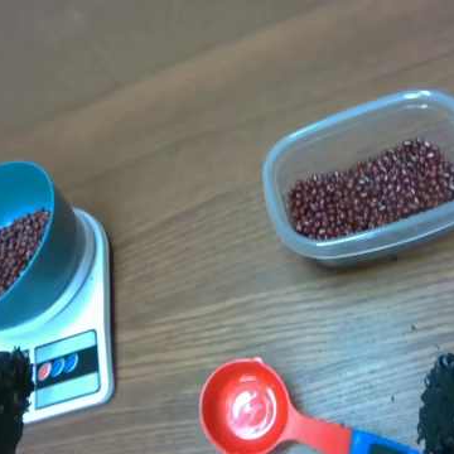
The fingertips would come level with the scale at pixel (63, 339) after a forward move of 23cm.
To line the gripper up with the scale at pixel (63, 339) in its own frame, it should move 16cm to the left and 18cm down.
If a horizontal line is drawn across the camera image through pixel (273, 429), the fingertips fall above it.
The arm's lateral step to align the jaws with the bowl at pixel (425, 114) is 15cm to the right.
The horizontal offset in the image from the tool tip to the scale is 16cm to the left.
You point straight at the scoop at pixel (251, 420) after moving 1cm to the right and 18cm down.
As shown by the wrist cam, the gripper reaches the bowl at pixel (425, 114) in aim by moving up.
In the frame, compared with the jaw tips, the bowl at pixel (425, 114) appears higher.
